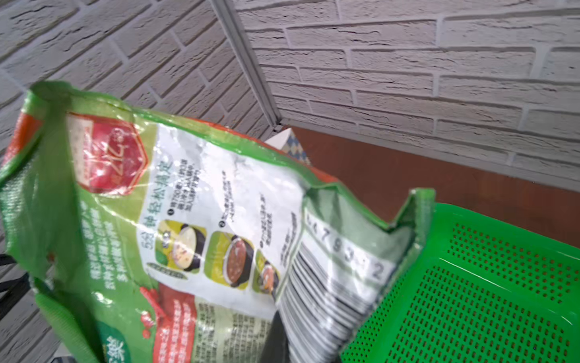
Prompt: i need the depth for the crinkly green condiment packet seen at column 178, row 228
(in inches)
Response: Looks like 3.8 in.

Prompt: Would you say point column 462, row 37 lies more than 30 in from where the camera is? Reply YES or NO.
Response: NO

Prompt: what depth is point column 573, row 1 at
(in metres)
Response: Looks like 0.294 m.

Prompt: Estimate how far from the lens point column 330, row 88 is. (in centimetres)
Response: About 62.3 cm.

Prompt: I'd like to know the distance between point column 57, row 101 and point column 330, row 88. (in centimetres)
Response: Just about 58.2 cm.

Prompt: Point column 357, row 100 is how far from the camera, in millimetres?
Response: Close to 596 mm.

